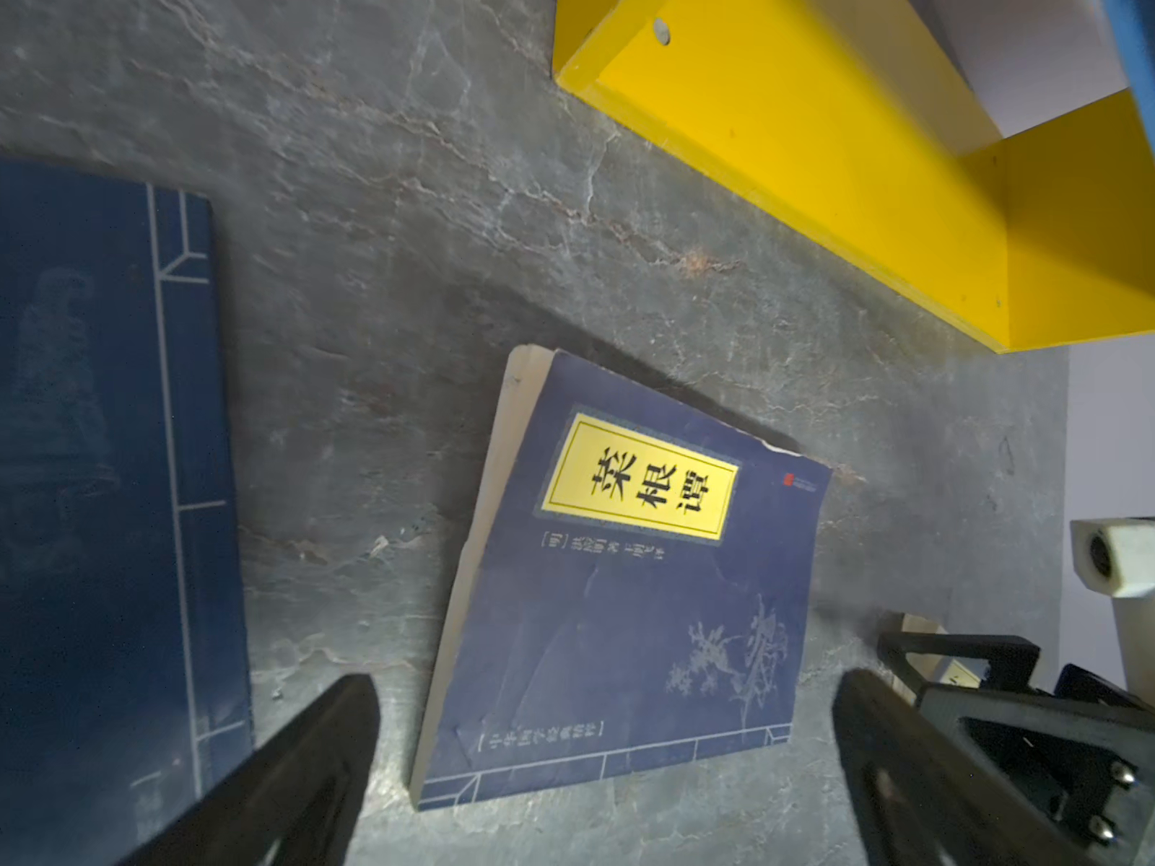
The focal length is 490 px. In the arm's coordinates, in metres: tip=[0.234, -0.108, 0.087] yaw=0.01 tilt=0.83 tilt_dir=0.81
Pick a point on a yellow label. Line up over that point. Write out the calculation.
Yellow label: pixel (628, 479)
Going straight down, the gripper lands at: (461, 626)
Offset right in the picture ≈ 0.054 m
Offset up in the picture ≈ 0.039 m
Picture right, in the arm's axes = (cos(yaw), sin(yaw)) = (cos(0.01), sin(0.01)) = (1.000, 0.010)
Picture up, in the arm's axes = (-sin(yaw), cos(yaw)) = (-0.010, 1.000)
Move = offset right * picture right + offset up * picture up = 0.054 * (1.000, 0.010) + 0.039 * (-0.010, 1.000) = (0.054, 0.040) m
New position = tip + move = (0.234, -0.108) + (0.054, 0.040) = (0.288, -0.068) m
Distance to move = sqrt(0.054^2 + 0.040^2) = 0.067 m
Lined up to begin with (within 0.02 m)? 0.067 >= 0.02, so no
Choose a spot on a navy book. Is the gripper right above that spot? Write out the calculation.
Navy book: pixel (623, 644)
Going straight down, the gripper lands at: (461, 626)
Offset right in the picture ≈ 0.063 m
Offset up in the picture ≈ -0.018 m
Picture right, in the arm's axes = (cos(yaw), sin(yaw)) = (cos(0.01), sin(0.01)) = (1.000, 0.010)
Picture up, in the arm's axes = (-sin(yaw), cos(yaw)) = (-0.010, 1.000)
Move = offset right * picture right + offset up * picture up = 0.063 * (1.000, 0.010) + (-0.018) * (-0.010, 1.000) = (0.063, -0.017) m
New position = tip + move = (0.234, -0.108) + (0.063, -0.017) = (0.297, -0.125) m
Distance to move = sqrt(0.063^2 + (-0.017)^2) = 0.065 m
Lined up (within 0.02 m)? 0.065 >= 0.02, so no
